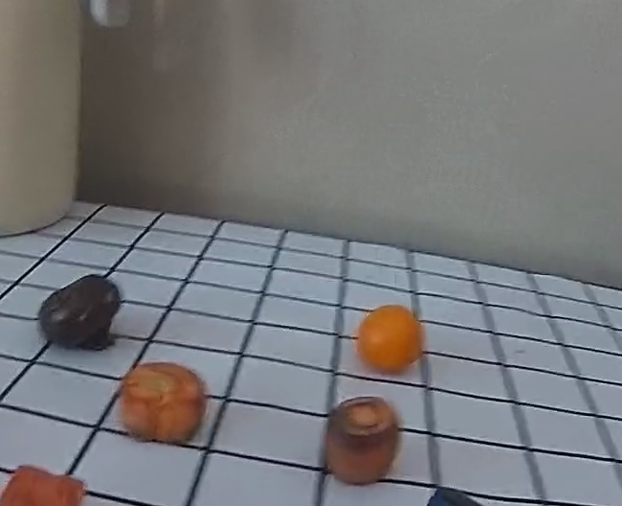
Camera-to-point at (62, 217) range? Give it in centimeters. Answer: 48.8 centimetres
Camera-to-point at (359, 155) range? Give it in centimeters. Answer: 54.7 centimetres
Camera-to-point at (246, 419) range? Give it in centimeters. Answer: 30.0 centimetres
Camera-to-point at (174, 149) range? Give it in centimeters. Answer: 55.6 centimetres
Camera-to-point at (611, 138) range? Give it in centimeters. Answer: 52.6 centimetres
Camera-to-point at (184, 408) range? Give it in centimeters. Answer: 27.2 centimetres
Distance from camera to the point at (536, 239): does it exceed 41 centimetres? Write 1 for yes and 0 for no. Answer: 1
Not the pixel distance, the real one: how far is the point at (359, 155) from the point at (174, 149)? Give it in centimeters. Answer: 14.5 centimetres
